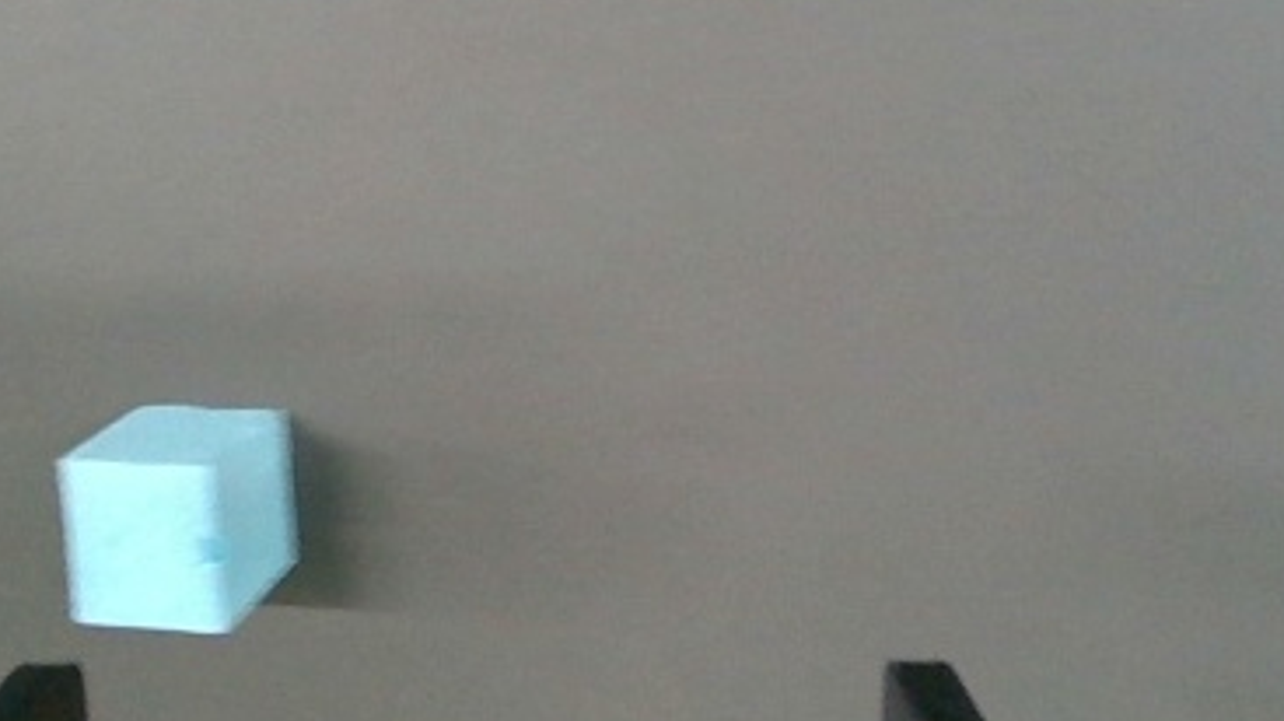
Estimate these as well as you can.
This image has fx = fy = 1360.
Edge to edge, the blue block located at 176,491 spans 8.0 cm.
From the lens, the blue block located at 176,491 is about 45.1 cm away.
